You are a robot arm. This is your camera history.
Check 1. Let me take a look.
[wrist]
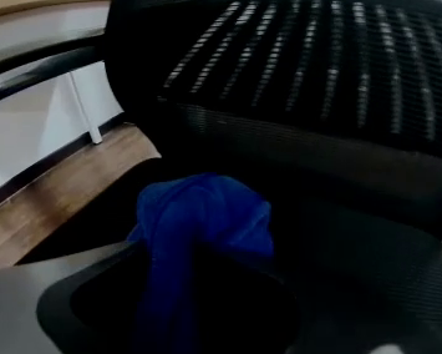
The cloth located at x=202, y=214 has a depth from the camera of 108 mm.
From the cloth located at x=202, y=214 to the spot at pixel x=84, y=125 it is 1460 mm.
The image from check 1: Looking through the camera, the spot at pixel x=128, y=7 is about 142 mm away.
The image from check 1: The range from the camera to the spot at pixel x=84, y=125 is 1109 mm.
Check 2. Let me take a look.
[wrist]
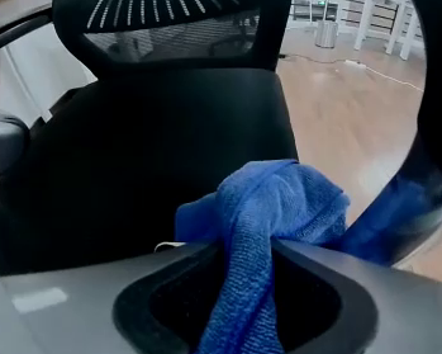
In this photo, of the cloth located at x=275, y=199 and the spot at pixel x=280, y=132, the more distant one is the spot at pixel x=280, y=132.
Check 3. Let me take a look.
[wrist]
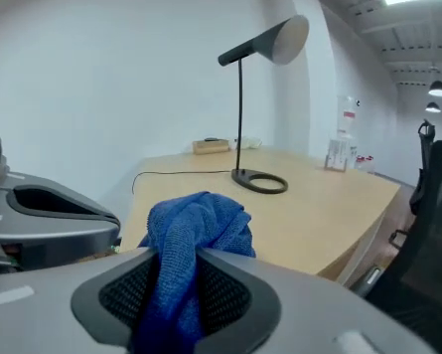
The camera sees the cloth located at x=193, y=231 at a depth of 100 mm.
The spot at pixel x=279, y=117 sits 1372 mm from the camera.
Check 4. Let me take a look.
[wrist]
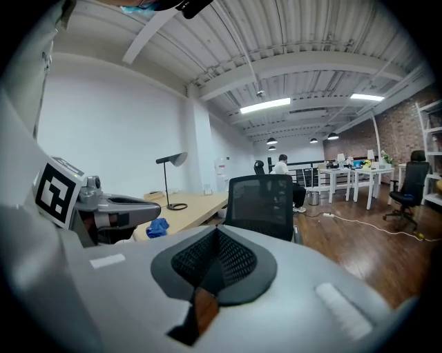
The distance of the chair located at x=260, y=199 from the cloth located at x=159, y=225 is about 667 mm.
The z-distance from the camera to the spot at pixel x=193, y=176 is 1939 mm.
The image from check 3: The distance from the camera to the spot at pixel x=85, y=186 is 790 mm.
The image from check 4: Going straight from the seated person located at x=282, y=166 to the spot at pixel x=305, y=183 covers 1753 mm.
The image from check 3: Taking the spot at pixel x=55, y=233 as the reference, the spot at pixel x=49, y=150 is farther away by 545 mm.
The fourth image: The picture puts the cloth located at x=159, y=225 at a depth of 462 mm.
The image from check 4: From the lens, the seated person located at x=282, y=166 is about 1832 mm away.
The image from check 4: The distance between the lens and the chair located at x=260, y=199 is 720 mm.
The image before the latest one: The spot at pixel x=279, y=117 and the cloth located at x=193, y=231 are 1513 mm apart.
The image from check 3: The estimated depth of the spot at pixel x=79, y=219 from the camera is 77 mm.
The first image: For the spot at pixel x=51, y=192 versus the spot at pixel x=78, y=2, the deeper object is the spot at pixel x=51, y=192.
